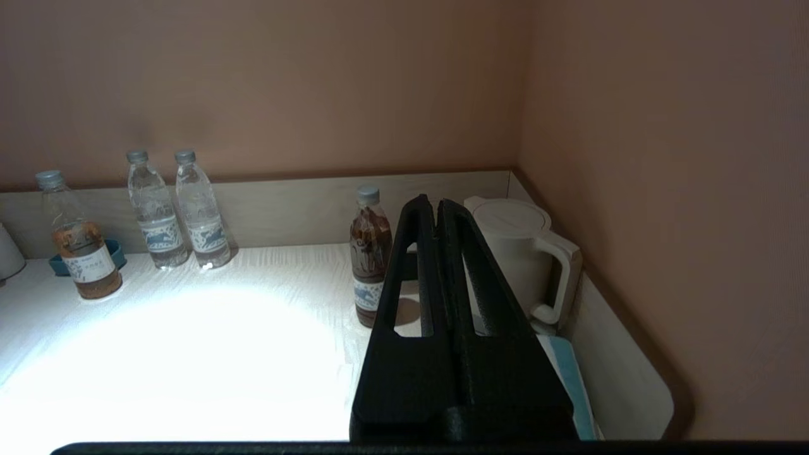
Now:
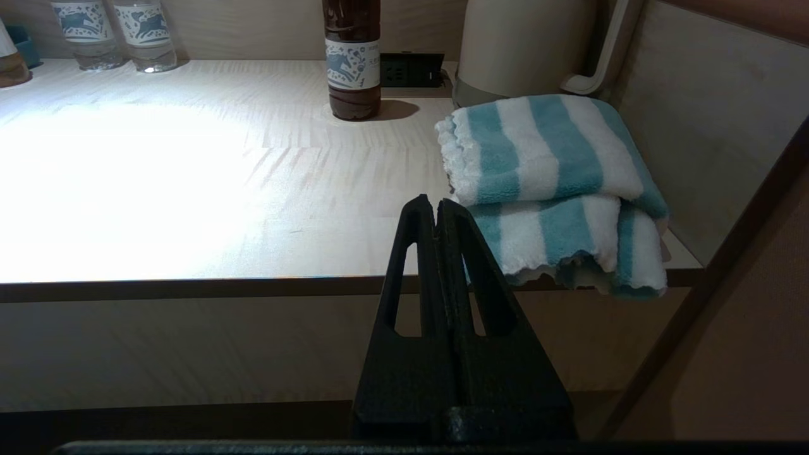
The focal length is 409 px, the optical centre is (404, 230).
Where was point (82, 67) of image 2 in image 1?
[157, 264]
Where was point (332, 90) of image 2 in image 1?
[359, 308]
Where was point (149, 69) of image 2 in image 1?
[209, 264]
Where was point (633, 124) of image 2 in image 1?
[583, 351]
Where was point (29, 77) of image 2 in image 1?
[121, 282]
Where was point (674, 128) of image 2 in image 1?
[606, 374]
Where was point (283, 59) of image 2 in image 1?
[313, 243]
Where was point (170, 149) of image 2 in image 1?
[241, 370]
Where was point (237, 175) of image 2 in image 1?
[295, 400]
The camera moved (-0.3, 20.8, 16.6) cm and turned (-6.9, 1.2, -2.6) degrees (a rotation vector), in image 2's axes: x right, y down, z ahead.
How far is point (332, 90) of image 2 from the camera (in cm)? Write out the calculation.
In image 1: (359, 308)
Lens distortion: small
Corrected for the turn = (359, 308) rotated by (6.9, -1.2, 2.6) degrees = (349, 256)
Shift in y = 256 − 90 = 166 px
Pixels from centre = 256 − 230 = 26 px
Depth = (focal length × move down − pixels from centre × move ahead) ÷ shift = (409 × 20.8 − 26 × 16.6) ÷ 166 = (8507.2 − 431.6) ÷ 166 = 8075.6 ÷ 166 = 48.6 cm
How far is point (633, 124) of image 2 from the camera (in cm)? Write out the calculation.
In image 1: (583, 351)
Lens distortion: small
Corrected for the turn = (583, 351) rotated by (6.9, -1.2, 2.6) degrees = (564, 306)
Shift in y = 306 − 124 = 182 px
Pixels from centre = 306 − 230 = 76 px
Depth = (focal length × move down − pixels from centre × move ahead) ÷ shift = (409 × 20.8 − 76 × 16.6) ÷ 182 = (8507.2 − 1261.6) ÷ 182 = 7245.6 ÷ 182 = 39.8 cm
